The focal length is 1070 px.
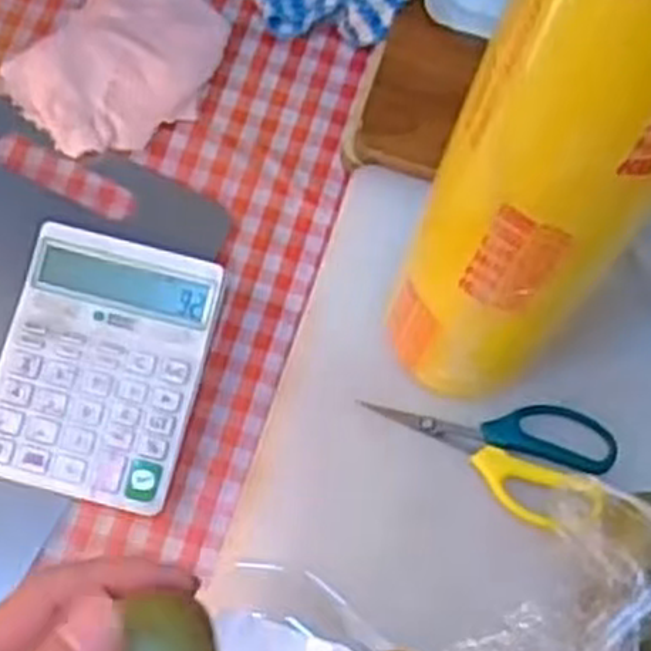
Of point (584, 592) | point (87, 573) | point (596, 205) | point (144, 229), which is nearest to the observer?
point (87, 573)

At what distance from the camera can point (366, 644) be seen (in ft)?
1.912

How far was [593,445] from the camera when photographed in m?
0.653

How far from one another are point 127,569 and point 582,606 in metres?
0.328

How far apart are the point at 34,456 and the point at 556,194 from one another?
0.345 metres

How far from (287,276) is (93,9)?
242 millimetres

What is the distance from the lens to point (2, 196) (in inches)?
28.08

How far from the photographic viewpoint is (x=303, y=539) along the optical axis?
24.51 inches

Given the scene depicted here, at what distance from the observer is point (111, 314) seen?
66.4cm

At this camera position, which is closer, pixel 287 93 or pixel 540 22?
pixel 540 22

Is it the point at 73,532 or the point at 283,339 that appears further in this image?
the point at 283,339

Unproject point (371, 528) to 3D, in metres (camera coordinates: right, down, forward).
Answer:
(0.028, 0.121, 0.632)

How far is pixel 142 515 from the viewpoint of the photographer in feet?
2.069

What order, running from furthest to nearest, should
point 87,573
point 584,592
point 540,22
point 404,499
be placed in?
1. point 404,499
2. point 584,592
3. point 540,22
4. point 87,573

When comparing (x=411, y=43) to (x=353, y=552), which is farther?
(x=411, y=43)

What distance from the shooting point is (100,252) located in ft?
2.197

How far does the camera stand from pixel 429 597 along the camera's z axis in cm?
61.3

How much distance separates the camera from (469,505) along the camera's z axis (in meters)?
0.634

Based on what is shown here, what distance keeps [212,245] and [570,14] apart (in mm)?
367

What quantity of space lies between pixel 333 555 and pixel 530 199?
0.257m

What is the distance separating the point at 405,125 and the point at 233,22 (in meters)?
0.169

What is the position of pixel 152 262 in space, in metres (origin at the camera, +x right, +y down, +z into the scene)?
(-0.109, -0.040, 0.671)

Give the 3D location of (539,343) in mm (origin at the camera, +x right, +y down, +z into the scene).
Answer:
(119, 11, 608)
